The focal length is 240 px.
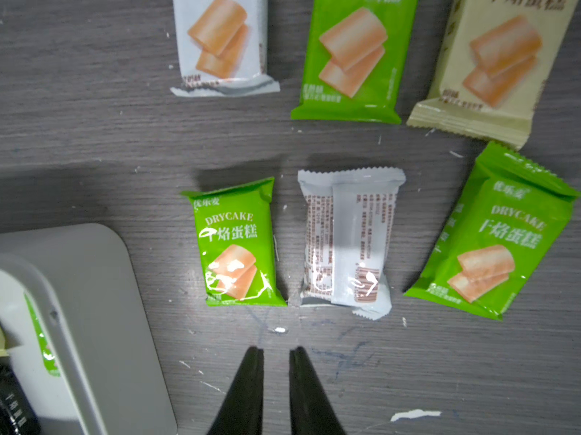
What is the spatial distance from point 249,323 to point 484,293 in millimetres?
142

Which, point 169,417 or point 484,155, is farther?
point 169,417

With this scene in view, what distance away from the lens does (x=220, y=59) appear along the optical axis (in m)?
0.115

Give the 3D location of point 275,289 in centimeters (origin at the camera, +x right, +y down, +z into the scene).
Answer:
(-0.9, 4.1, 14.7)

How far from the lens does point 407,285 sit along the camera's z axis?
0.152 metres

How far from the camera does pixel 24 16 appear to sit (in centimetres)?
13.5

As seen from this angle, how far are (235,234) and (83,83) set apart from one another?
0.122 meters

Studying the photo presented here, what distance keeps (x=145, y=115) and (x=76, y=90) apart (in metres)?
0.044

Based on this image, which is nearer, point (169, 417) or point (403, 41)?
point (403, 41)

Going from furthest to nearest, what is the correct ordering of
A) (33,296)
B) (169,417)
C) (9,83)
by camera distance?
(169,417)
(9,83)
(33,296)

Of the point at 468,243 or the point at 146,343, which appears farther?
the point at 146,343

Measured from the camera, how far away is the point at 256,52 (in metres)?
0.112

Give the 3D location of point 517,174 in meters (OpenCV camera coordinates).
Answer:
(0.110, -0.020, 0.121)

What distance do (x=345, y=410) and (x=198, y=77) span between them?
222 millimetres

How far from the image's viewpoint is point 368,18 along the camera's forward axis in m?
0.107

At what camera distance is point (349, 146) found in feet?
0.445

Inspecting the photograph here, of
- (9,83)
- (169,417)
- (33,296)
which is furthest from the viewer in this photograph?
(169,417)

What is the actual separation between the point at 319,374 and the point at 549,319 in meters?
0.145

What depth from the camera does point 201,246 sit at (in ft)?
0.461

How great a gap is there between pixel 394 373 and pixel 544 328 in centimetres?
9.2

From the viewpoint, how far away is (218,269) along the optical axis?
0.471 ft

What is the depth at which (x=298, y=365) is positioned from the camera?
0.083 metres

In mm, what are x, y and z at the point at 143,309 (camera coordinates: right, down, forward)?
(-103, 60, 167)
